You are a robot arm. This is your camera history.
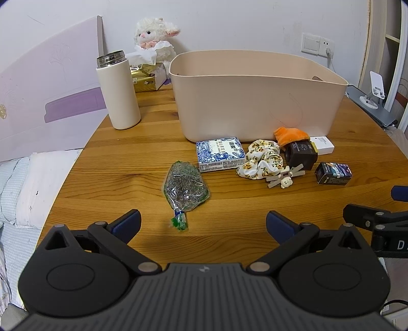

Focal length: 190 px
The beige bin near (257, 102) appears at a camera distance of 228 millimetres.
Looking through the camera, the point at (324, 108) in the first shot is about 236 millimetres away.
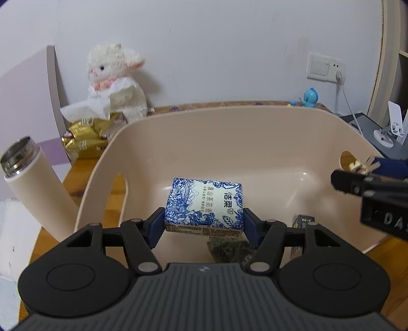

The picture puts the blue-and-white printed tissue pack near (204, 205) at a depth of 139 millimetres.
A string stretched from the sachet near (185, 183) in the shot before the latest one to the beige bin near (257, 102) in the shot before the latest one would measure 136 millimetres.
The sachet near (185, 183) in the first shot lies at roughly 208 millimetres from the camera.
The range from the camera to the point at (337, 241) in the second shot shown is 68 millimetres.
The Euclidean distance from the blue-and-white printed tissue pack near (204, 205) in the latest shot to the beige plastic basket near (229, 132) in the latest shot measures 126 millimetres.
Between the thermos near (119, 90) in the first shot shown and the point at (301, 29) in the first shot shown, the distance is 686 millimetres.
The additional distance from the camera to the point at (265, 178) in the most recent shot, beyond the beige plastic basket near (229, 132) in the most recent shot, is 40 millimetres.
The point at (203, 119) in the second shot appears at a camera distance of 223 millimetres.
